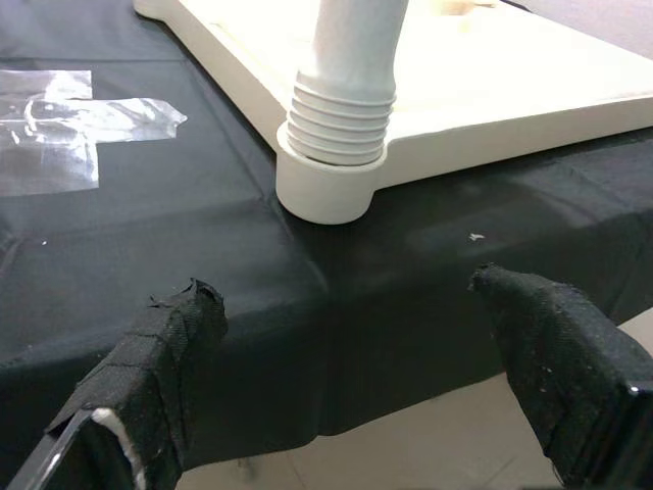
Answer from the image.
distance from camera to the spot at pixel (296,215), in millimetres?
216mm

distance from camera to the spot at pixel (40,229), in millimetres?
181mm

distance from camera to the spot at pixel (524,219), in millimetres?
246mm

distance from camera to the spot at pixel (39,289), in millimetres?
160mm

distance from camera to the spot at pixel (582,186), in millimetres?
285mm

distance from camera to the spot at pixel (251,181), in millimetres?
231mm

